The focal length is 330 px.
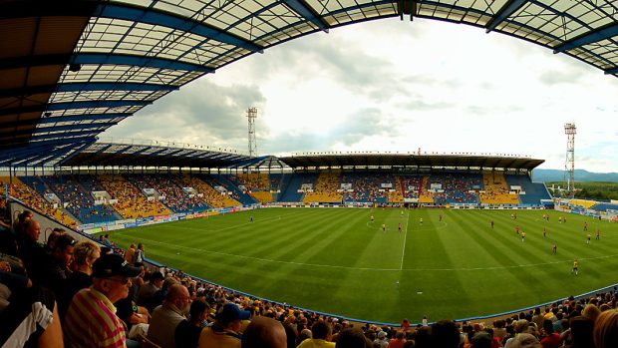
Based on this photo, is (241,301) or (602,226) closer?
(241,301)

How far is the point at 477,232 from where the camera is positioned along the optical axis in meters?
36.9

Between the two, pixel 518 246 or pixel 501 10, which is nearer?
pixel 501 10

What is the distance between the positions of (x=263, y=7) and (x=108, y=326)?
1324 cm

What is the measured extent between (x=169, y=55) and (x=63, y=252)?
14086 millimetres

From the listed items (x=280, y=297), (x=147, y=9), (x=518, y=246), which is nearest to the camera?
(x=147, y=9)

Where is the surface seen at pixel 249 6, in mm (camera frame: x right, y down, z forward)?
(-2382, -6725, 13164)

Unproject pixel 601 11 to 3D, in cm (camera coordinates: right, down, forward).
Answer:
(1080, -600, 1210)

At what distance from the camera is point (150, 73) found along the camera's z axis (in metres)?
18.5

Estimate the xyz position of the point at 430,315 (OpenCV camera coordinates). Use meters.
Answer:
(6.06, 7.08, 16.39)

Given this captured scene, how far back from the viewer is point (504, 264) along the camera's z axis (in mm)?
24250

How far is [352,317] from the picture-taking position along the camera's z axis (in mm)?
16328

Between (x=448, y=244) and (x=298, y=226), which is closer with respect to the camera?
(x=448, y=244)

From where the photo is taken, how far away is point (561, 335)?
6.12 m

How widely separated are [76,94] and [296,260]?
732 inches

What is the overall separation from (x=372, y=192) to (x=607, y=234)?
43985 millimetres

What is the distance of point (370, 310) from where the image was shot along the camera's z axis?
17031 mm

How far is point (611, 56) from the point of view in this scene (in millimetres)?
15719

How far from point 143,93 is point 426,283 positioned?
22.3 metres

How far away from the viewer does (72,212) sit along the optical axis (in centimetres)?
4747

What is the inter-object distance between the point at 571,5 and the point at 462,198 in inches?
2514

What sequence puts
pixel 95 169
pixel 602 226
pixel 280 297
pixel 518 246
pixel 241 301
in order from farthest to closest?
pixel 95 169, pixel 602 226, pixel 518 246, pixel 280 297, pixel 241 301

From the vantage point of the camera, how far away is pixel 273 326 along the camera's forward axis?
241 centimetres
